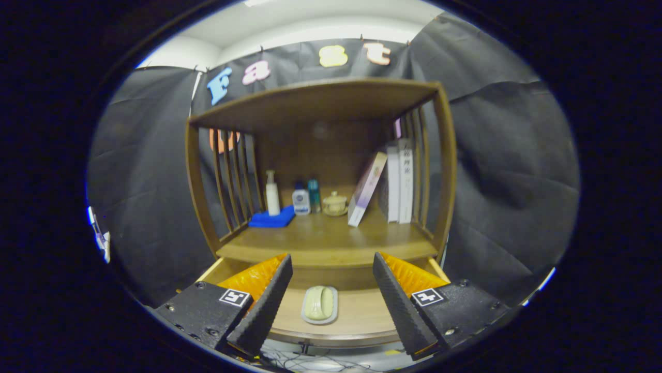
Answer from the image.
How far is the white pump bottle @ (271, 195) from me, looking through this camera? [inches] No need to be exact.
It's about 23 in away.

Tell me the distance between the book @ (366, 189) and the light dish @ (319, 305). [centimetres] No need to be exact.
35 cm or so.

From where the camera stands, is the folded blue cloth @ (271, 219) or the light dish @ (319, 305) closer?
The light dish, by the look of it.

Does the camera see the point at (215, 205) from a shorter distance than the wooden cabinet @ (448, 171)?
no

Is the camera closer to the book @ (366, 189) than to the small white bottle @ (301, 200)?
yes

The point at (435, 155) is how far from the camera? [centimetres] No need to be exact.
Roughly 81 cm.

